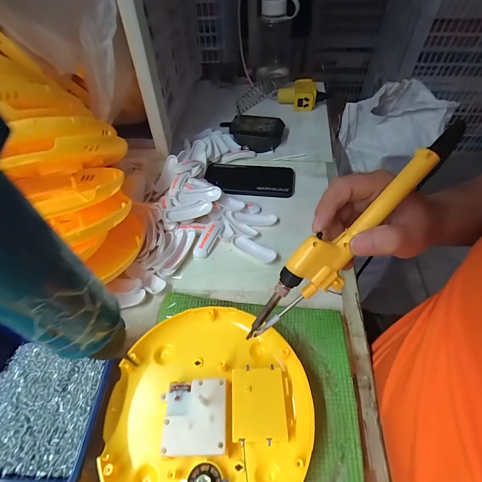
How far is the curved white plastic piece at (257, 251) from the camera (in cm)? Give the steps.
Opposite edges: (232, 238), (275, 260)
True size ≈ 6.9 cm
Apparent size = √((275 - 232)² + (260 - 238)²) = 48 px
Focal length ≈ 280 px
Distance from the camera = focal length · true size / apparent size = 280 · 6.9 / 48 = 40.2 cm
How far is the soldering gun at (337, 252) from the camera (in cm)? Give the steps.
Opposite edges: (463, 121), (246, 339)
True size ≈ 25.1 cm
Apparent size = √((463 - 246)² + (339 - 121)²) = 308 px
Distance from the camera = focal length · true size / apparent size = 280 · 25.1 / 308 = 22.8 cm
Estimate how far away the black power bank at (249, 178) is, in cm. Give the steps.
Opposite edges: (204, 177), (295, 183)
True size ≈ 16.3 cm
Apparent size = √((295 - 204)² + (183 - 177)²) = 91 px
Distance from the camera = focal length · true size / apparent size = 280 · 16.3 / 91 = 50.2 cm
